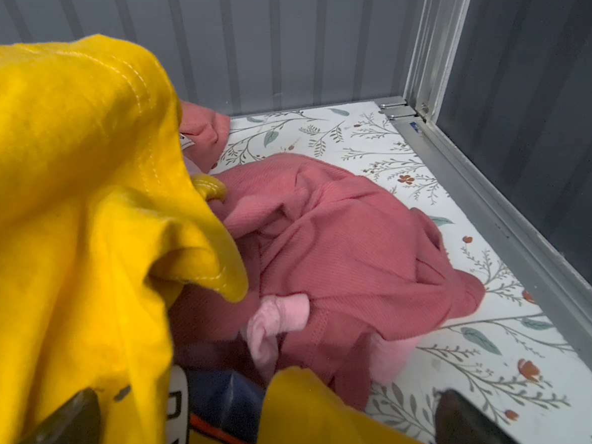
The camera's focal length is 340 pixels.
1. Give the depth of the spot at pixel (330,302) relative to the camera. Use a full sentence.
The camera is separated from the spot at pixel (330,302) by 182 millimetres.
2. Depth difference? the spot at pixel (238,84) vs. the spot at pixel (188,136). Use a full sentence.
Subtracting the depth of the spot at pixel (188,136) from that of the spot at pixel (238,84) gives 79 millimetres.
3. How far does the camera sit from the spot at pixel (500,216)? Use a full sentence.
The estimated depth of the spot at pixel (500,216) from the camera is 328 millimetres.
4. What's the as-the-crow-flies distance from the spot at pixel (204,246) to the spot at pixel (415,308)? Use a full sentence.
The distance separating the spot at pixel (204,246) and the spot at pixel (415,308) is roughly 126 millimetres.
